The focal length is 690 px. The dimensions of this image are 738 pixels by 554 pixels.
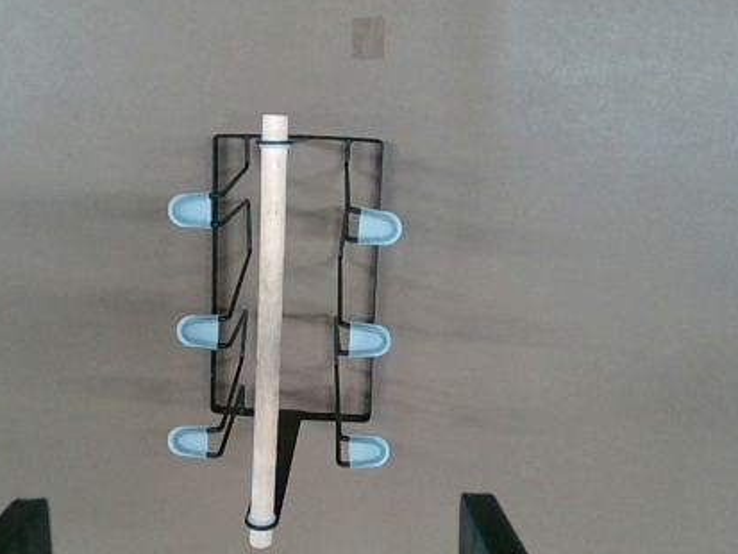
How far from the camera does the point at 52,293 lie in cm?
54.9

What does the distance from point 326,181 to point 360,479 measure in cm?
24.9

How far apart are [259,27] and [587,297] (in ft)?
1.073

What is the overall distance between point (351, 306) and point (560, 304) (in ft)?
0.536

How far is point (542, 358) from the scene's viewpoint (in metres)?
0.567

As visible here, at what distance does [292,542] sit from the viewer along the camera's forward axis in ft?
1.950

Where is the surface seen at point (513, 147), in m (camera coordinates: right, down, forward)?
(0.109, -0.099, 0.534)

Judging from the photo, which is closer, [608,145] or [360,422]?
[608,145]

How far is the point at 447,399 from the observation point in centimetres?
57.2

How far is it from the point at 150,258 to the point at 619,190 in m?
0.368

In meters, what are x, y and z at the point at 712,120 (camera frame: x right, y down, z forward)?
(0.253, -0.117, 0.533)

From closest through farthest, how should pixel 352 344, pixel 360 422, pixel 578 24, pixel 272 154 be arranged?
1. pixel 272 154
2. pixel 352 344
3. pixel 578 24
4. pixel 360 422

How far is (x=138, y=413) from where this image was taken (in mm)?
570

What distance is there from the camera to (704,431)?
582mm

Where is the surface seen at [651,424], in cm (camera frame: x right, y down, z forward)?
(22.4, 11.7, 58.0)

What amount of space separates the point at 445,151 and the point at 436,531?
315 millimetres

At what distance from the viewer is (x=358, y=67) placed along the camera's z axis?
0.519 m

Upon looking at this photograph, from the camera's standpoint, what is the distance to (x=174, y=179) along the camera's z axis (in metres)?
0.533

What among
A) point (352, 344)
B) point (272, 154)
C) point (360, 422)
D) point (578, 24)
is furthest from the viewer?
point (360, 422)

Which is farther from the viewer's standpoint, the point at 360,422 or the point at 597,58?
the point at 360,422

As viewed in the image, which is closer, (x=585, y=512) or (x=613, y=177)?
(x=613, y=177)

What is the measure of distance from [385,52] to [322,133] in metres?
0.076

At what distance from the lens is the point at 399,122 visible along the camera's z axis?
528 millimetres
